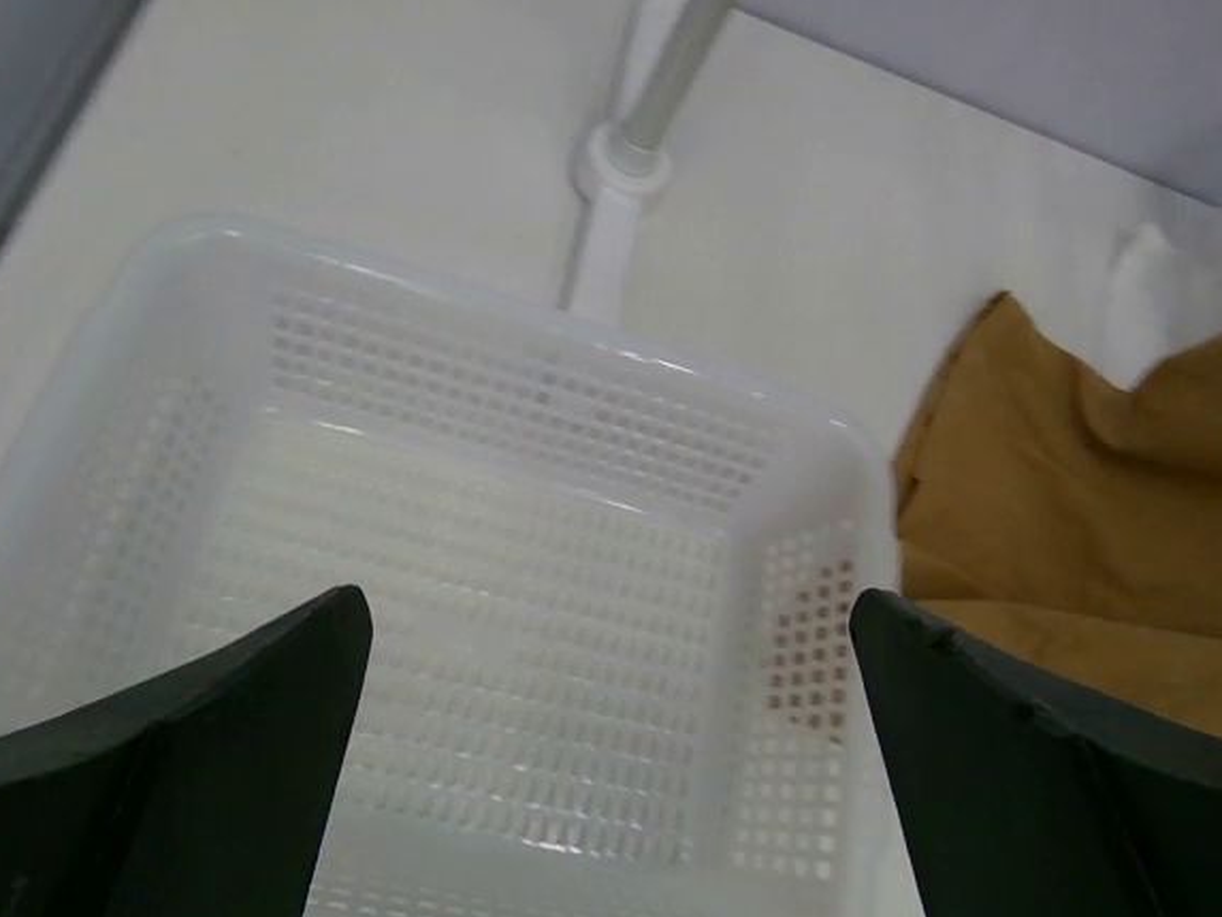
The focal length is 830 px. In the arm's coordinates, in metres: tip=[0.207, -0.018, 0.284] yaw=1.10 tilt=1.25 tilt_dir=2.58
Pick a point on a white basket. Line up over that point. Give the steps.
White basket: at (608, 542)
Going straight down, the gripper lands at: (460, 744)
Error right in the picture ≈ 0.070 m
Error up in the picture ≈ 0.109 m
Picture right, in the arm's axes = (cos(yaw), sin(yaw)) = (cos(1.10), sin(1.10)) = (0.454, 0.891)
Picture up, in the arm's axes = (-sin(yaw), cos(yaw)) = (-0.891, 0.454)
Move = error right × picture right + error up × picture up = 0.070 × (0.454, 0.891) + 0.109 × (-0.891, 0.454) = (-0.065, 0.112) m
Target = tip + move = (0.207, -0.018) + (-0.065, 0.112) = (0.142, 0.094) m
Length of the move = √((-0.065)² + 0.112²) = 0.129 m
Already lined up (within 0.02 m)? 0.129 ≥ 0.02, so no
